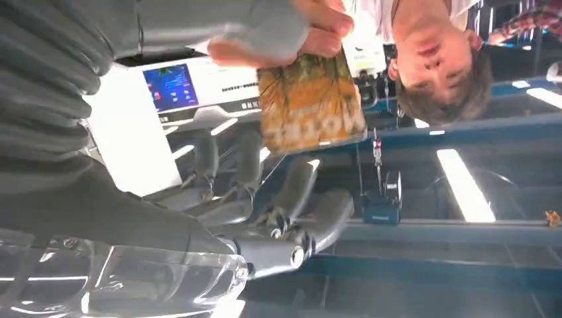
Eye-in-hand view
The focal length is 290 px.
4.3 metres: is the spot at (227, 113) farther than that from the camera? True or false?
Answer: True.
